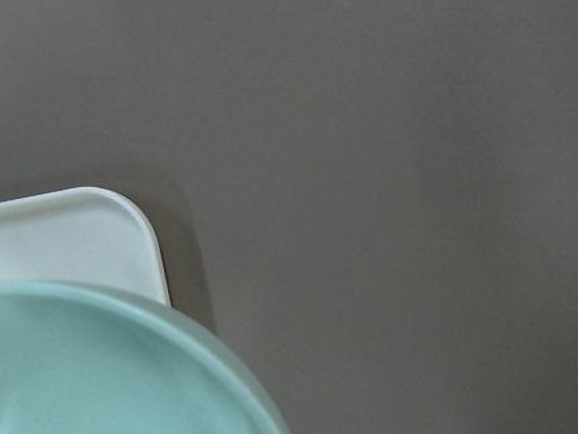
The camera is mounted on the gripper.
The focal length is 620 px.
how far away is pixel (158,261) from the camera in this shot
~292 millimetres
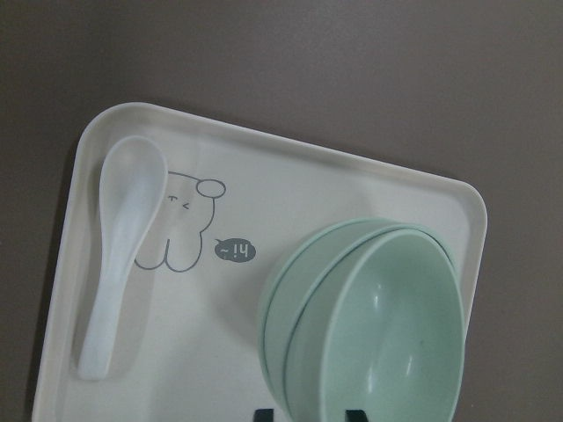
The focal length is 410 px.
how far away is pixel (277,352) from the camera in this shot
~217 millimetres
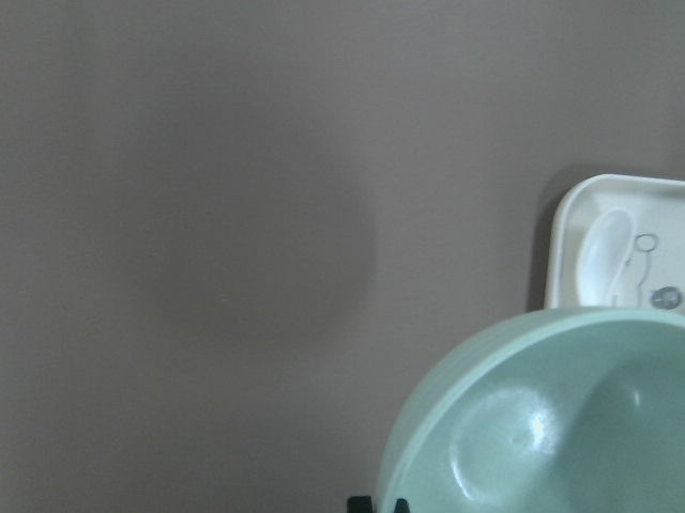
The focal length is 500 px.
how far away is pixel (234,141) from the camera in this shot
~266 millimetres
